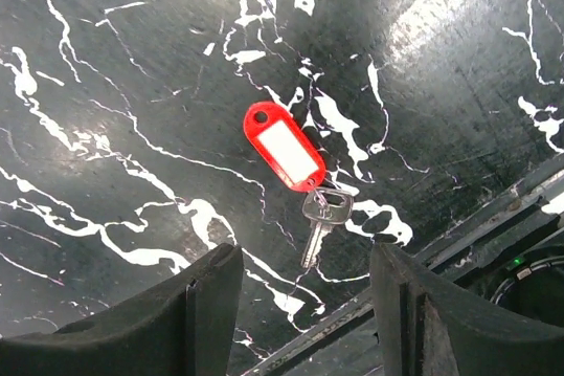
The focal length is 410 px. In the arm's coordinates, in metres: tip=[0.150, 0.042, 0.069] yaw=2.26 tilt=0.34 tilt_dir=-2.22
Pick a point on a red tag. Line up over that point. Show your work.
Red tag: at (273, 132)
Where the gripper would land: (304, 167)
Offset right in the picture ≈ -0.014 m
Offset up in the picture ≈ 0.018 m
Picture right, in the arm's axes = (cos(yaw), sin(yaw)) = (cos(2.26), sin(2.26)) = (-0.636, 0.772)
Picture up, in the arm's axes = (-sin(yaw), cos(yaw)) = (-0.772, -0.636)
Move = offset right × picture right + offset up × picture up = -0.014 × (-0.636, 0.772) + 0.018 × (-0.772, -0.636) = (-0.005, -0.022) m
Target = tip + move = (0.150, 0.042) + (-0.005, -0.022) = (0.145, 0.020) m
Distance to move = √((-0.005)² + (-0.022)²) = 0.023 m
Lined up before moving (within 0.02 m)? 0.023 ≥ 0.02, so no
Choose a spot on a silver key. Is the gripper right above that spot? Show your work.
Silver key: at (326, 206)
Where the gripper would land: (304, 167)
Offset right in the picture ≈ 0.013 m
Offset up in the picture ≈ -0.022 m
Picture right, in the arm's axes = (cos(yaw), sin(yaw)) = (cos(2.26), sin(2.26)) = (-0.636, 0.772)
Picture up, in the arm's axes = (-sin(yaw), cos(yaw)) = (-0.772, -0.636)
Move = offset right × picture right + offset up × picture up = 0.013 × (-0.636, 0.772) + (-0.022) × (-0.772, -0.636) = (0.009, 0.024) m
Target = tip + move = (0.150, 0.042) + (0.009, 0.024) = (0.159, 0.066) m
Distance to move = √(0.009² + 0.024²) = 0.026 m
Lined up (within 0.02 m)? 0.026 ≥ 0.02, so no
